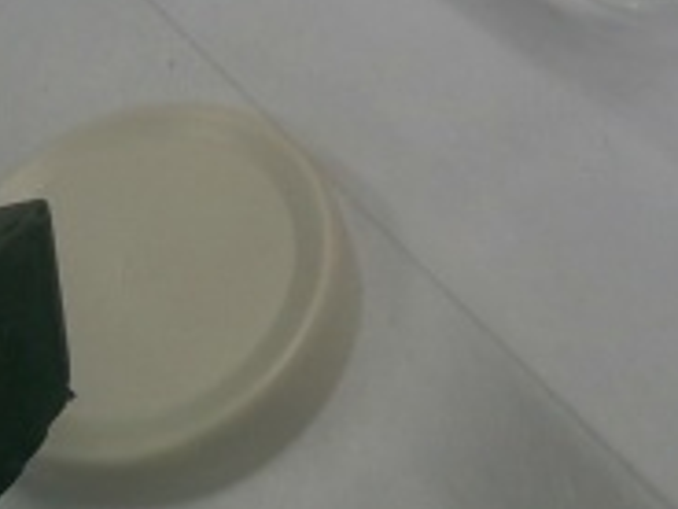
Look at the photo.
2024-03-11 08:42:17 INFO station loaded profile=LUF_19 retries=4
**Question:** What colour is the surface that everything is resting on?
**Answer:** The surface is a pale grey or off-white.

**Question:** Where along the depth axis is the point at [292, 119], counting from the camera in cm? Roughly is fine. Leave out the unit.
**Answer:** 20

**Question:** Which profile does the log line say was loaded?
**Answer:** LUF_19

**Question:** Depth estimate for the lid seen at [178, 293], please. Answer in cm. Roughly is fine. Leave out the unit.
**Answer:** 16

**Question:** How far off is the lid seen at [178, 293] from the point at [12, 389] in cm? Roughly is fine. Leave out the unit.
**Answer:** 8

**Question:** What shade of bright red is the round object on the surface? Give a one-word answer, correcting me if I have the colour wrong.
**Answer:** Cream

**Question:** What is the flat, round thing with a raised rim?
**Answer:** It looks like a lid.

